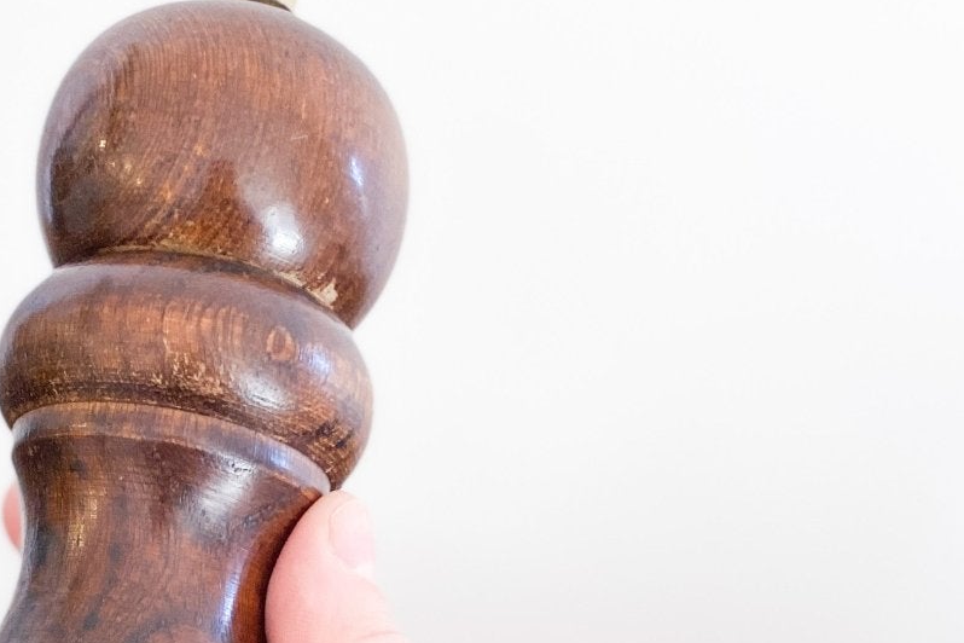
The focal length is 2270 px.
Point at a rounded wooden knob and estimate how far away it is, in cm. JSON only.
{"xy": [228, 150], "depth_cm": 28.1}
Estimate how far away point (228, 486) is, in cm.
28.3
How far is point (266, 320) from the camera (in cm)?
27.7
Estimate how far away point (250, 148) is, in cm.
28.1
